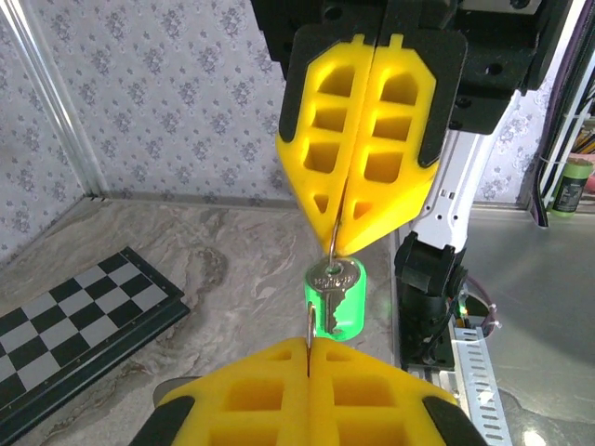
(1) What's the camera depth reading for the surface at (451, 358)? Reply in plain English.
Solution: Roughly 487 millimetres from the viewpoint.
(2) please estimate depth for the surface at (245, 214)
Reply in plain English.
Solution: About 790 millimetres from the camera.
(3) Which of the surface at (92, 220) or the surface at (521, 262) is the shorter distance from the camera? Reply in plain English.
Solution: It looks like the surface at (521, 262) is nearer.
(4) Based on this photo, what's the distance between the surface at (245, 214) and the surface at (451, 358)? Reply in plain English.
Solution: Best guess: 485 millimetres.
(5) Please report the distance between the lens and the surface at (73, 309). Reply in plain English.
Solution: I'd estimate 542 millimetres.
